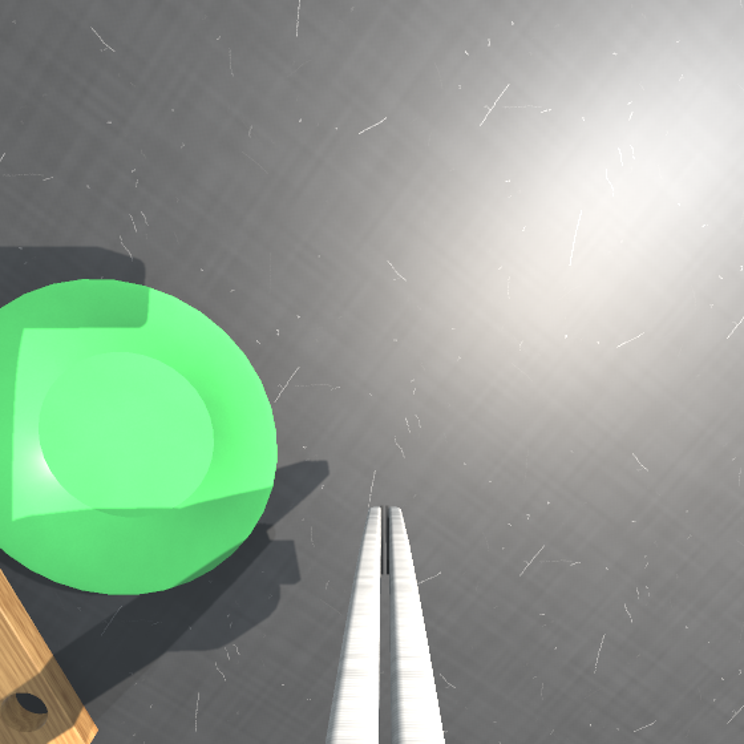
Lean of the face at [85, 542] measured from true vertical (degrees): 68
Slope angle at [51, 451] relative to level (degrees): 0
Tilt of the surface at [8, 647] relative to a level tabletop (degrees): 0
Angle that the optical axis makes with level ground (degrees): 80
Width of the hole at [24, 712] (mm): 23
